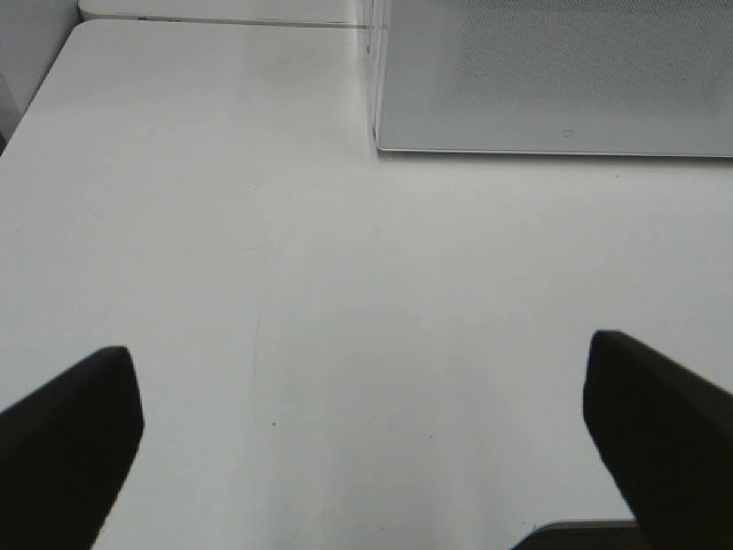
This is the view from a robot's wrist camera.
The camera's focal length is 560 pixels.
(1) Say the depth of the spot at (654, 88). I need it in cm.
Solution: It's roughly 47.8 cm from the lens.
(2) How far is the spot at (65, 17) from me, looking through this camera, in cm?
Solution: The spot at (65, 17) sits about 64.8 cm away.
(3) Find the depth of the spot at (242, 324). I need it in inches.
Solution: Around 16.5 in.
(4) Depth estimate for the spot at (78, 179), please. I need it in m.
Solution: That's 0.506 m.
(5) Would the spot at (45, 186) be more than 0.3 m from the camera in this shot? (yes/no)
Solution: yes
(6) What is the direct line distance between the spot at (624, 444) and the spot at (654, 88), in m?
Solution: Roughly 0.452 m.
